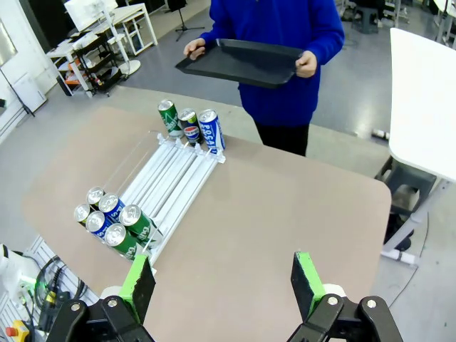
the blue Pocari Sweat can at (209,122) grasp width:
5.1 centimeters
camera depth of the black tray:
70.7 centimeters
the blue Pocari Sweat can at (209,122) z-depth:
67.1 centimeters
